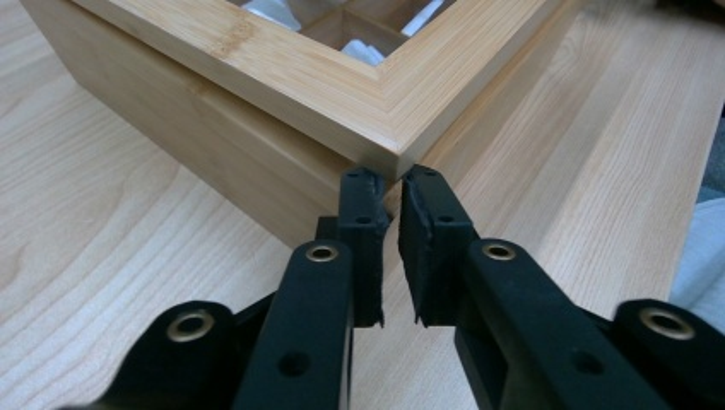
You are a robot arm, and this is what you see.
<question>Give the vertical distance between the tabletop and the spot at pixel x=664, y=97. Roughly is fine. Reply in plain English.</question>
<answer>Relative to the tabletop, the height of the spot at pixel x=664, y=97 is 0 millimeters.</answer>
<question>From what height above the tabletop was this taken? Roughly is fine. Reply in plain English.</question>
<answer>The lens's height over the tabletop is 164 millimeters.</answer>
